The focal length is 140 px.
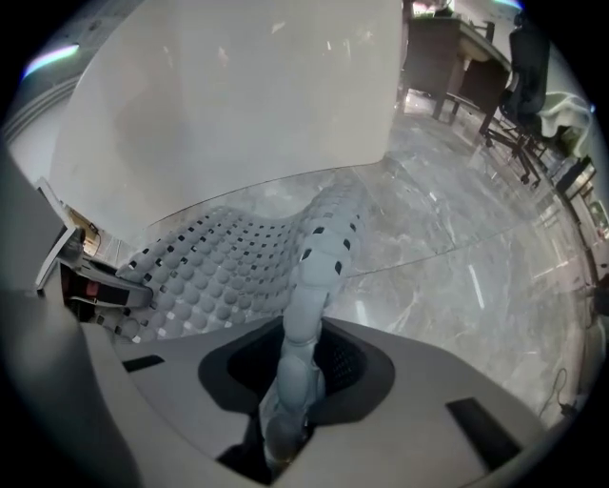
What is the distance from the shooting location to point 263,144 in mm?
322

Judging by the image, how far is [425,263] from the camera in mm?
247

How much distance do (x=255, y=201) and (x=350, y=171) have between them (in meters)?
0.30

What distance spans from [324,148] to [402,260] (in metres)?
0.35

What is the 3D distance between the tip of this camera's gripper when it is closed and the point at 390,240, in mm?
276

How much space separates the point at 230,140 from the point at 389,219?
0.44 meters

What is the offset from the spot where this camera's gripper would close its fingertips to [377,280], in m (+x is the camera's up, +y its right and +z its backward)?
(-0.011, 0.152, -0.146)

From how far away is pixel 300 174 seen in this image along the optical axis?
416 millimetres

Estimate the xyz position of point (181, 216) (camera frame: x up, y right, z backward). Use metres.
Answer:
(0.114, -0.450, -0.444)

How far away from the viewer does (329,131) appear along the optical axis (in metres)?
0.31

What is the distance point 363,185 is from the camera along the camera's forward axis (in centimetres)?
36.2

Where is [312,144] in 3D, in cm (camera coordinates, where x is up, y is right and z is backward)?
(27.6, 3.1, -33.9)

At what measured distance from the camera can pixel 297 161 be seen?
0.38 m

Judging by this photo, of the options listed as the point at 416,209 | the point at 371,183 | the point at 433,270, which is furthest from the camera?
the point at 371,183

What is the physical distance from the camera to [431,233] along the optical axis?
0.895ft

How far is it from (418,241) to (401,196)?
5.32 inches

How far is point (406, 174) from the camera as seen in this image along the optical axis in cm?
36.0

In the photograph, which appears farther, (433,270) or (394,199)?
(394,199)

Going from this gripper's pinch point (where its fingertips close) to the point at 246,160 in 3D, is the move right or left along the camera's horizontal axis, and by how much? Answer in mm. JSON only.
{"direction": "left", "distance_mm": 145}

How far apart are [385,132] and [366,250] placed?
35.1 centimetres

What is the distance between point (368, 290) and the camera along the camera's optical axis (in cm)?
24.8

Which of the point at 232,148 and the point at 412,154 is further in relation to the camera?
the point at 412,154

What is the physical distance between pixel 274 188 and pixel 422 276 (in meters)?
0.44

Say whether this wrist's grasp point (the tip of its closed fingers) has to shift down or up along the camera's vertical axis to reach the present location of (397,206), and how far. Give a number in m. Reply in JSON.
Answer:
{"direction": "up", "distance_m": 0.156}

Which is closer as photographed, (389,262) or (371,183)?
(389,262)

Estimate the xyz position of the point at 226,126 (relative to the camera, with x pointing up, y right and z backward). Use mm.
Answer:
(284, -174, -258)

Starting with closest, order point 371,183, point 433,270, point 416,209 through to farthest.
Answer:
point 433,270, point 416,209, point 371,183
